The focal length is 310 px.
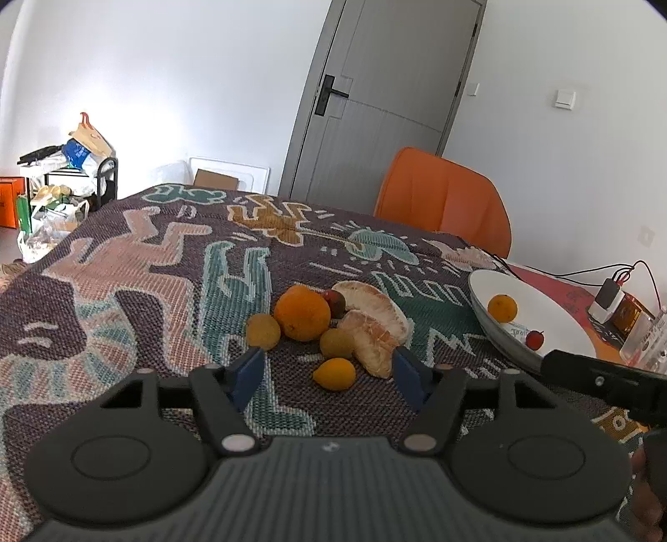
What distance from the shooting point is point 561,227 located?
2.910 feet

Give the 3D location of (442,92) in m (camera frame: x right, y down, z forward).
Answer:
(0.668, -1.104, 1.512)

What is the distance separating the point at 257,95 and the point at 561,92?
4.783 feet

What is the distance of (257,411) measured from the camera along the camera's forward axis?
0.569 feet

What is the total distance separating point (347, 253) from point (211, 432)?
357mm

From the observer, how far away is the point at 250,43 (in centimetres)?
123.8

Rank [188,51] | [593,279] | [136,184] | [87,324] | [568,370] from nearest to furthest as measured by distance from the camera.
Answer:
[568,370], [87,324], [593,279], [188,51], [136,184]

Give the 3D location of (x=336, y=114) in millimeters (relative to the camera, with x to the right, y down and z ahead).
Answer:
(37, -893, 1523)

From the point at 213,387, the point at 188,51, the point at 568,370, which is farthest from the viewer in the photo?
the point at 188,51

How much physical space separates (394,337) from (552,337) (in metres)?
0.261

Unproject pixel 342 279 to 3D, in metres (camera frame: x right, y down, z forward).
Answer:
(0.014, 0.001, 0.338)

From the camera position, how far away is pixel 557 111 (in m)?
0.856

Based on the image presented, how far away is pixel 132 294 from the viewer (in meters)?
0.220

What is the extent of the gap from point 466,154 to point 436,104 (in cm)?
37.7

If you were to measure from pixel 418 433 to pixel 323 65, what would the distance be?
5.728 ft

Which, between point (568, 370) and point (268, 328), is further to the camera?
point (268, 328)

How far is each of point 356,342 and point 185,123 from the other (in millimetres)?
1677

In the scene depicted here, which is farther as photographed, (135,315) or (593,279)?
(593,279)

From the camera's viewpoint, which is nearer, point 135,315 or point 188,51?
point 135,315

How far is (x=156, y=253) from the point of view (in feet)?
0.937

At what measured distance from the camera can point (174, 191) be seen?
44.4cm

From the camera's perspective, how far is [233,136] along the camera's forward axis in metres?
1.501

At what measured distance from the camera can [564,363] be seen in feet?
0.431
